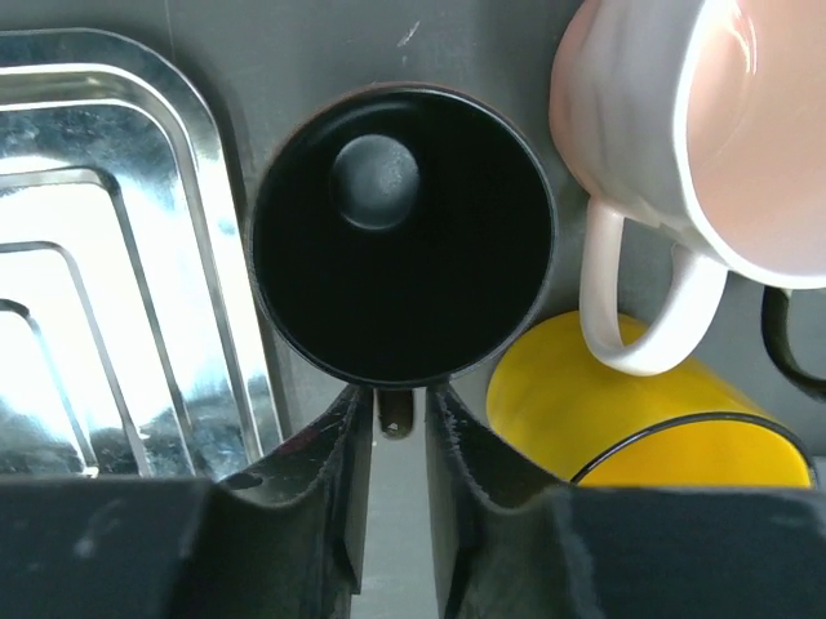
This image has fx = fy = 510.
**L/R offset to the handle near 678,329 from the tips? No need to be exact. Reply in plain English.**
Probably 7 centimeters to the right.

**The metal tray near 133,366, relative to the gripper: left side or right side? Reply in plain English.**
left

**Are my fingertips within 4 centimeters of the yellow mug? True or false?**
false

**Is the metal tray still farther away than 2 centimeters along the line the tool tip is pointing? True or false?**
true

